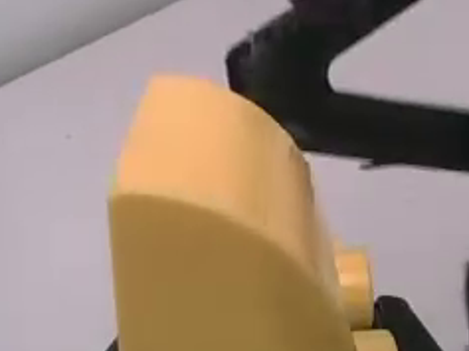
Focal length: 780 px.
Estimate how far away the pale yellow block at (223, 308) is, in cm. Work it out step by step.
Actual size ≈ 1.8 cm
Endpoints: (116, 316), (339, 300)
Apparent size = √((339 − 116)² + (316 − 300)²) = 224 px
Depth = focal length × actual size / apparent size = 780 × 1.8 / 224 = 6.3 cm
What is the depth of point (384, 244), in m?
0.368
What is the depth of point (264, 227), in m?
0.061
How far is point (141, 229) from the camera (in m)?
0.060
